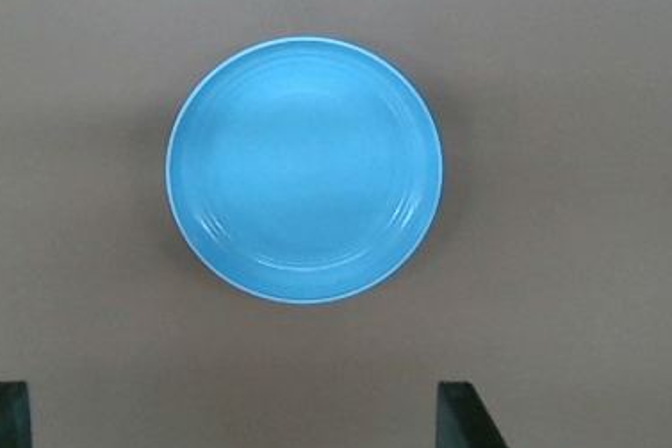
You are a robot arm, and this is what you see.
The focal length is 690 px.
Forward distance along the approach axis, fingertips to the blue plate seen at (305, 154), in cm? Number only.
35.0
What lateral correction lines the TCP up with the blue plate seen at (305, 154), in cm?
3.0 to the right
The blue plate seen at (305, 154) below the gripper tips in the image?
no
